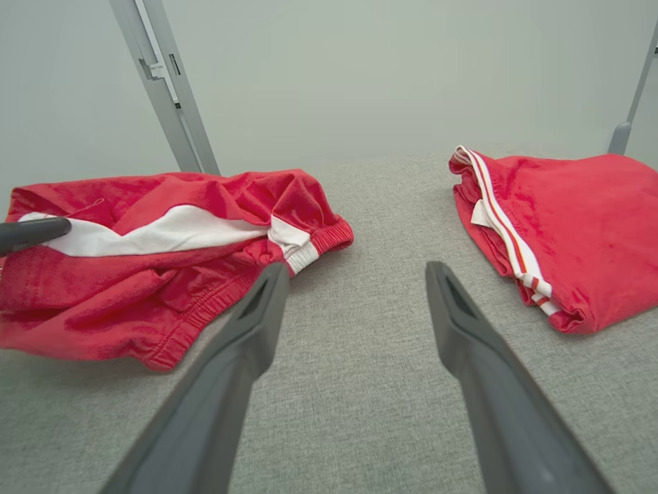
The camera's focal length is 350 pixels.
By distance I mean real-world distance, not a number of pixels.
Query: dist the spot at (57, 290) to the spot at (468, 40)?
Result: 736 millimeters
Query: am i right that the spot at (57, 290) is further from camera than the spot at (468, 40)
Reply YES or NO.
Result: NO
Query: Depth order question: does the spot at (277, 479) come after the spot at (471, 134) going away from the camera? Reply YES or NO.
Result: NO
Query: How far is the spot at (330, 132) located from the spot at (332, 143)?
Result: 23 millimeters
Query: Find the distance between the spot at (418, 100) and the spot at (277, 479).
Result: 700 millimeters
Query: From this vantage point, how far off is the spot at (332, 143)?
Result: 729 millimeters
